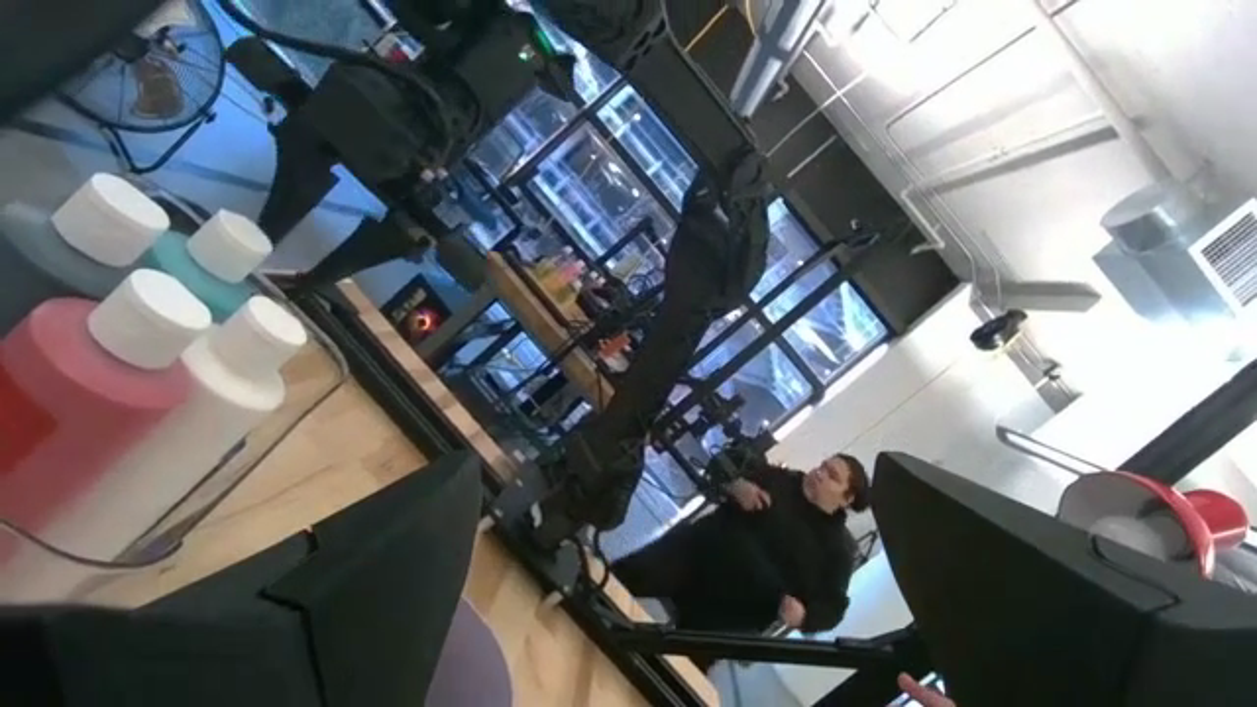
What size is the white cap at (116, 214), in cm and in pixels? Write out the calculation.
True size ≈ 3.0 cm
Endpoints: (81, 250), (141, 190)
Size in pixels = sqrt((141 - 81)^2 + (250 - 190)^2) = 85 px
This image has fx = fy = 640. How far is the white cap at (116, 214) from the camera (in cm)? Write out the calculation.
Distance = focal length * true size / size in pixels = 640 * 3.0 / 85 = 22.6 cm
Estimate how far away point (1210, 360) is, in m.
2.765
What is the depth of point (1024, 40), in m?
2.899
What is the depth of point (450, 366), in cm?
278.3
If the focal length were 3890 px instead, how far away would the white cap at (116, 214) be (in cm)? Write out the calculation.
Distance = focal length * true size / size in pixels = 3890 * 3.0 / 85 = 137.3 cm
